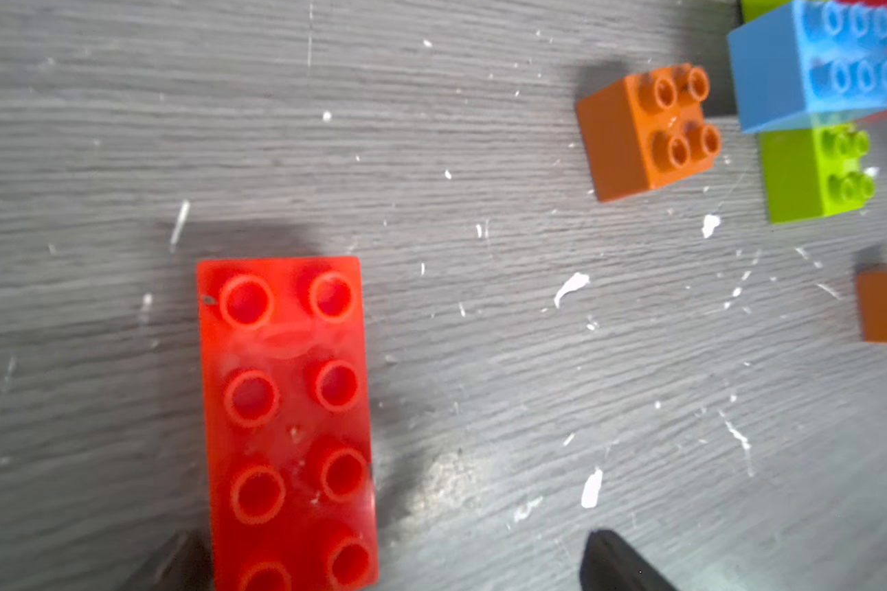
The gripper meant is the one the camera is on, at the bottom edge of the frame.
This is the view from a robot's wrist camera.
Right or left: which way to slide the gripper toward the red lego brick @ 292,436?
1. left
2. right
1. left

